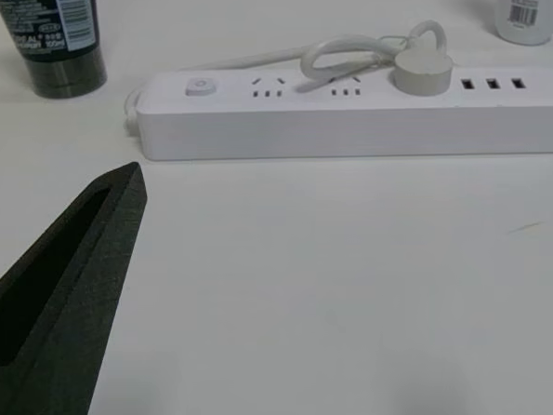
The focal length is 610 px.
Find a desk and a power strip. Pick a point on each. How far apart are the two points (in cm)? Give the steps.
Desk: at (325, 334), depth ≈ 24.0 cm
Power strip: at (353, 113), depth ≈ 31.5 cm
Offset in the image plane ≈ 10.1 cm
Depth offset = 31.5 - 24.0 = 7.5 cm
Distance = sqrt(offset in the image plane^2 + depth offset^2) = sqrt(10.1^2 + 7.5^2) = 12.6 cm
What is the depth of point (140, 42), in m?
0.45
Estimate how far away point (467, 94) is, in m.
0.32
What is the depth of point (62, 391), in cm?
8.1
